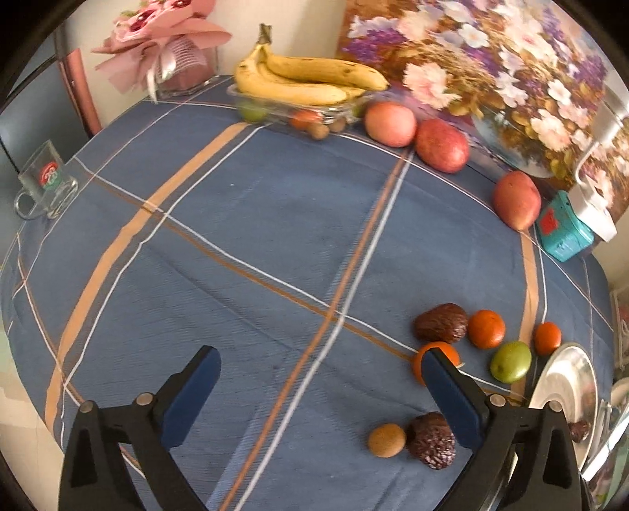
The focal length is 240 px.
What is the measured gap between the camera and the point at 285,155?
25.7cm

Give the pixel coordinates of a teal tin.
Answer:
[564, 228]

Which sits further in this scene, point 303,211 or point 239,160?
point 239,160

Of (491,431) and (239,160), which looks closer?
(491,431)

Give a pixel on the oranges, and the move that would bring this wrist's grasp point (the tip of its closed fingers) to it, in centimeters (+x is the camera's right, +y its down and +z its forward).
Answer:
[486,328], offset (14.2, 1.0, 3.4)

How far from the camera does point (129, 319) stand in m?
0.163

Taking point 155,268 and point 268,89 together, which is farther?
point 268,89

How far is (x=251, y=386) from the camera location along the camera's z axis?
15.6 cm

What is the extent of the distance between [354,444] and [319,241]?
169 millimetres

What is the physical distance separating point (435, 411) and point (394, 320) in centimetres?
8.6

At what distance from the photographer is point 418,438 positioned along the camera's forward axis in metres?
0.125

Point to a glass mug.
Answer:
(43, 185)

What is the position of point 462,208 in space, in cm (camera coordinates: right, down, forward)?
(17.4, -8.3, 24.8)

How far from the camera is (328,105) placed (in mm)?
238

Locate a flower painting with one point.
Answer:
[491,59]

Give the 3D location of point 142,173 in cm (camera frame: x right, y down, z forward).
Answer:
(-23.1, -13.5, 23.5)

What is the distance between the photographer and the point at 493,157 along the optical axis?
267mm

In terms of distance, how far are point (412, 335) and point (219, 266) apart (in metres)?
0.170

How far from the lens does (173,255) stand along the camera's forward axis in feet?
0.631

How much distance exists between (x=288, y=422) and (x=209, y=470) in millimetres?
77

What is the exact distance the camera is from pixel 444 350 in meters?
0.152
